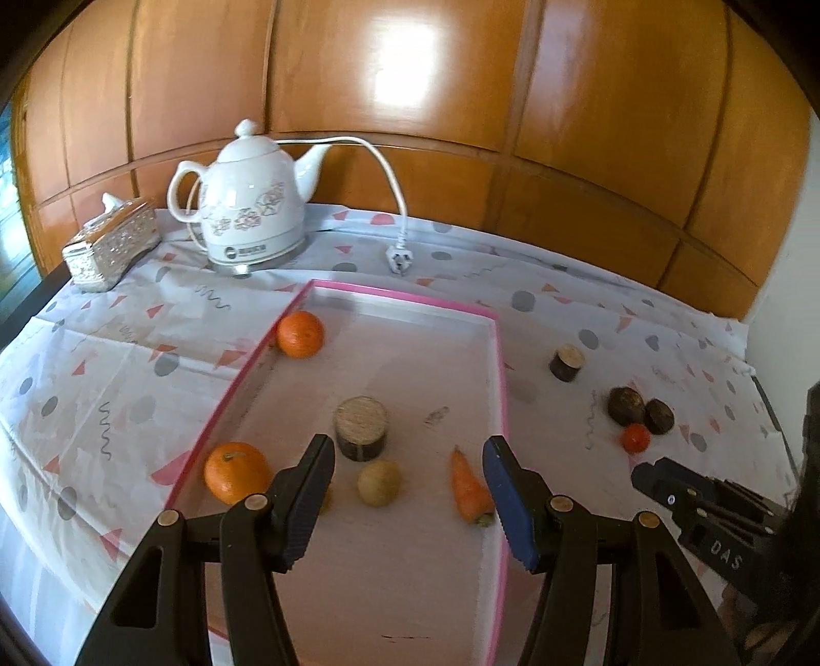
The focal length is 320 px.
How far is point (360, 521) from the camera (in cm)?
16.8
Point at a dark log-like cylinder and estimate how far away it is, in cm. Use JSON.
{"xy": [360, 428], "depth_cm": 18.7}
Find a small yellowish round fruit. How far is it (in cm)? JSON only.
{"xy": [379, 483], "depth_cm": 16.7}
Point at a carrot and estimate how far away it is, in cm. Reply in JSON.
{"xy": [469, 486], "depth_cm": 17.7}
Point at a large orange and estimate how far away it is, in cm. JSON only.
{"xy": [236, 471], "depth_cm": 14.7}
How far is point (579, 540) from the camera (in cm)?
5.8
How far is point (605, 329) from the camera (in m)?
0.365
